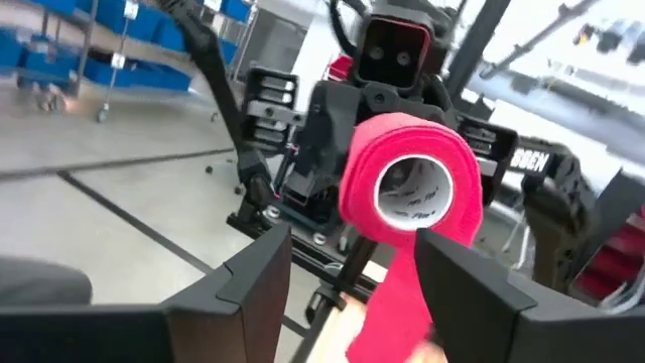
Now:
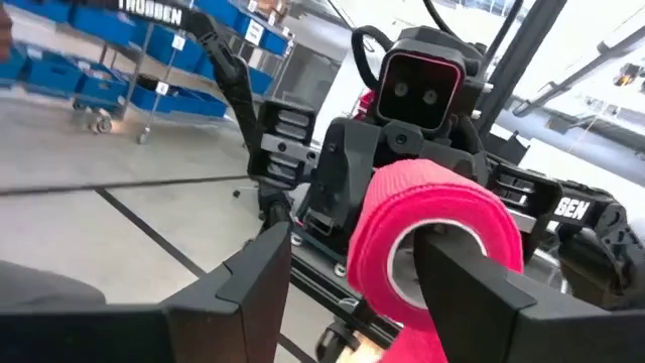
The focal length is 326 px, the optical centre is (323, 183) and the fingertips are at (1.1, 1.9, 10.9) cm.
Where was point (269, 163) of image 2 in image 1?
[256, 129]
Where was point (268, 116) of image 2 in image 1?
[253, 83]
